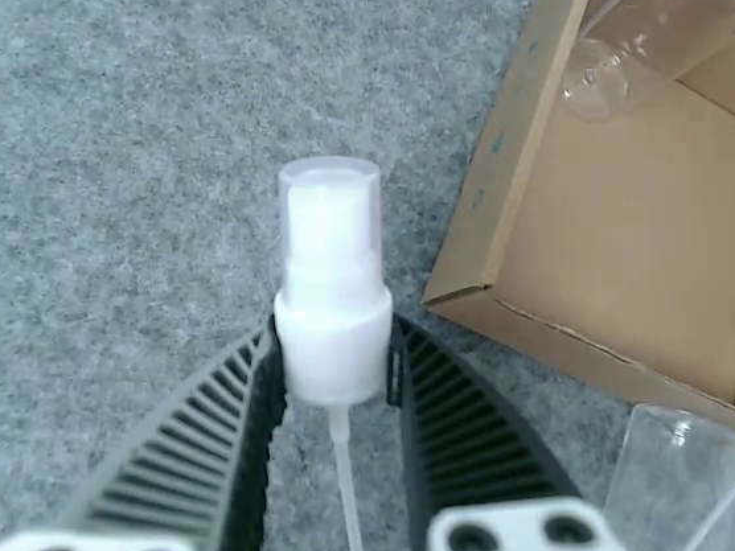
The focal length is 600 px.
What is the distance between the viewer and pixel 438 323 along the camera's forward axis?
23.0 cm

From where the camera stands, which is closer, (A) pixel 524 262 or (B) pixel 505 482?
(B) pixel 505 482

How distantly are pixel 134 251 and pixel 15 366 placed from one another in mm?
52

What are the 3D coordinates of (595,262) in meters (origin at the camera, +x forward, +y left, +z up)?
(0.256, -0.098, 0.006)

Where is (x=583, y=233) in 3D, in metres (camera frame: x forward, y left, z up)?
(0.257, -0.093, 0.018)

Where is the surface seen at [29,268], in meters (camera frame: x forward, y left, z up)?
(0.199, 0.112, 0.002)

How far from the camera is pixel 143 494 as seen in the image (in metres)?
0.09

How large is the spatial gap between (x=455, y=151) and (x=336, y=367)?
0.15 m

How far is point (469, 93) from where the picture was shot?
25.6 cm

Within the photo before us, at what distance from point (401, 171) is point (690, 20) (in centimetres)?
13.6

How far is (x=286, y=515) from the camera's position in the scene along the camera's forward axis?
194 mm

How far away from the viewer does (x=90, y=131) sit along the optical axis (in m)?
0.21

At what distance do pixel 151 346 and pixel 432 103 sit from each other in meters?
0.15

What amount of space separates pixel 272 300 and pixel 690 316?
0.18 m

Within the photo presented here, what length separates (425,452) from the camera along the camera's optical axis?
0.308 ft

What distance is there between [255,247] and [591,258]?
142 millimetres

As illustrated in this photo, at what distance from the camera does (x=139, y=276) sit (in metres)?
0.21

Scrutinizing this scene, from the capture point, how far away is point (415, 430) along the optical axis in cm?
9.9

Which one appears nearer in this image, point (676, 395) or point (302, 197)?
point (302, 197)

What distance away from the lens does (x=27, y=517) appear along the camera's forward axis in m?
0.18

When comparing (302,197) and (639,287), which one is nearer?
(302,197)
